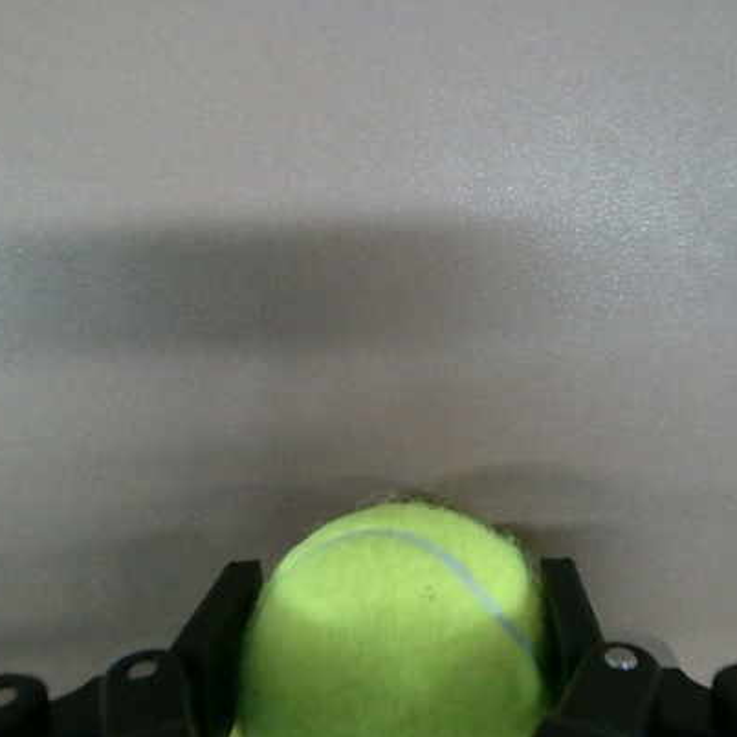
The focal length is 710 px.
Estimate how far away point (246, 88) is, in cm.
16.0
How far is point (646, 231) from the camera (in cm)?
16.4
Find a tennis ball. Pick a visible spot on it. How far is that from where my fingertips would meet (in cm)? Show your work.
Where the fingertips would meet: pixel (401, 594), depth ≈ 16.4 cm
Tennis ball: pixel (396, 635), depth ≈ 12.5 cm
Ahead = object depth - fingertip depth = 12.5 - 16.4 = -3.9 cm
Right of the fingertips ≈ 0.2 cm
Down from the fingertips ≈ -0.7 cm
Total distance = √(ahead² + right² + down²) = √((-3.9)² + 0.2² + (-0.7)²) = 4.0 cm
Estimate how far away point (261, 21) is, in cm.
15.9
